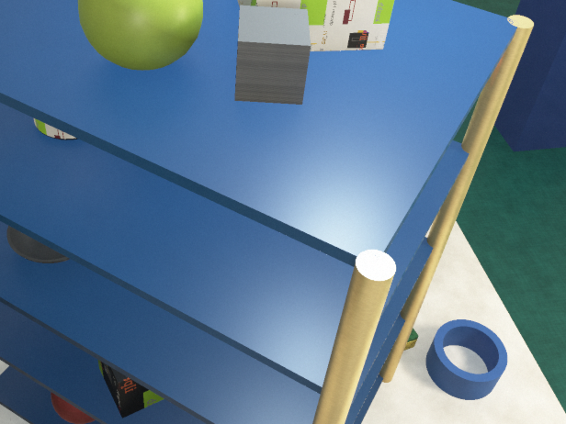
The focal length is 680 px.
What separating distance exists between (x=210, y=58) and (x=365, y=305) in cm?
22.1

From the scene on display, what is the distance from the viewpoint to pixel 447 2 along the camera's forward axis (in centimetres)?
57.7

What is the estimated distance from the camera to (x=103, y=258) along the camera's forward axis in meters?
0.52

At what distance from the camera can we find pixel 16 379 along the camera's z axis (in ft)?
2.90

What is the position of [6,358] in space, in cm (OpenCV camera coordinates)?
(-31.1, 16.5, 75.2)

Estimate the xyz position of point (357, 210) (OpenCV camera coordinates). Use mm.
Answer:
(43, -1, 389)

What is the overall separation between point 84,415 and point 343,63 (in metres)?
0.55

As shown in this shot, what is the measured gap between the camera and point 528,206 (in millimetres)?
2231

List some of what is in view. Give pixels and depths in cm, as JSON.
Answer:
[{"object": "cube", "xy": [272, 54], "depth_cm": 42.7}]

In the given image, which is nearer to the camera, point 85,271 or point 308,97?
point 308,97

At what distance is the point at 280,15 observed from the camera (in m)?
0.45

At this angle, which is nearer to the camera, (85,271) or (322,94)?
(322,94)

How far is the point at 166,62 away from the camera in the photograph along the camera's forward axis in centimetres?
44.7

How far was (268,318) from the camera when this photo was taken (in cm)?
49.6

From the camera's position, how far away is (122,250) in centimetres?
52.7

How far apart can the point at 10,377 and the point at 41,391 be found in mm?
49

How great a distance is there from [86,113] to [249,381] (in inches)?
11.78
